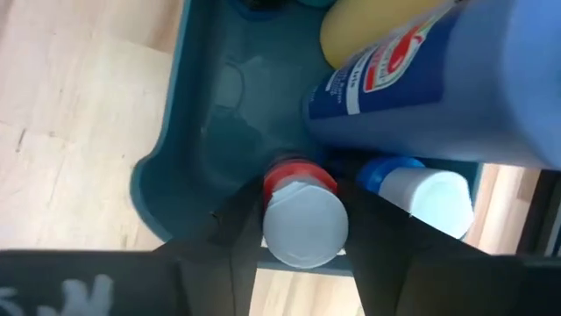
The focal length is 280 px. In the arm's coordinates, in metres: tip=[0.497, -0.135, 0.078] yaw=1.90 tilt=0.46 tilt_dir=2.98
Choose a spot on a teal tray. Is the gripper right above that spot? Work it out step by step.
Teal tray: at (188, 132)
Spot straight below the gripper: (305, 207)
Error right in the picture ≈ -0.049 m
Error up in the picture ≈ 0.036 m
Picture right, in the arm's axes = (cos(yaw), sin(yaw)) = (cos(1.90), sin(1.90)) = (-0.323, 0.946)
Picture up, in the arm's axes = (-sin(yaw), cos(yaw)) = (-0.946, -0.323)
Move = error right × picture right + error up × picture up = -0.049 × (-0.323, 0.946) + 0.036 × (-0.946, -0.323) = (-0.018, -0.058) m
New position = tip + move = (0.497, -0.135) + (-0.018, -0.058) = (0.479, -0.193) m
Length of the move = √((-0.018)² + (-0.058)²) = 0.061 m
Lined up (within 0.02 m)? 0.061 ≥ 0.02, so no
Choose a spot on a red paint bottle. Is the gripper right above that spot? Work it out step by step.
Red paint bottle: at (302, 215)
Spot straight below the gripper: (305, 207)
Error right in the picture ≈ -0.009 m
Error up in the picture ≈ 0.000 m
Picture right, in the arm's axes = (cos(yaw), sin(yaw)) = (cos(1.90), sin(1.90)) = (-0.323, 0.946)
Picture up, in the arm's axes = (-sin(yaw), cos(yaw)) = (-0.946, -0.323)
Move = error right × picture right + error up × picture up = -0.009 × (-0.323, 0.946) + 0.000 × (-0.946, -0.323) = (0.003, -0.009) m
New position = tip + move = (0.497, -0.135) + (0.003, -0.009) = (0.500, -0.144) m
Length of the move = √(0.003² + (-0.009)²) = 0.009 m
Lined up (within 0.02 m)? 0.009 < 0.02, so yes
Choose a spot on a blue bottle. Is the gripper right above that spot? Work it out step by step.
Blue bottle: at (421, 189)
Spot straight below the gripper: (305, 207)
Error right in the picture ≈ 0.032 m
Error up in the picture ≈ 0.008 m
Picture right, in the arm's axes = (cos(yaw), sin(yaw)) = (cos(1.90), sin(1.90)) = (-0.323, 0.946)
Picture up, in the arm's axes = (-sin(yaw), cos(yaw)) = (-0.946, -0.323)
Move = error right × picture right + error up × picture up = 0.032 × (-0.323, 0.946) + 0.008 × (-0.946, -0.323) = (-0.018, 0.028) m
New position = tip + move = (0.497, -0.135) + (-0.018, 0.028) = (0.479, -0.107) m
Length of the move = √((-0.018)² + 0.028²) = 0.033 m
Lined up (within 0.02 m)? 0.033 ≥ 0.02, so no
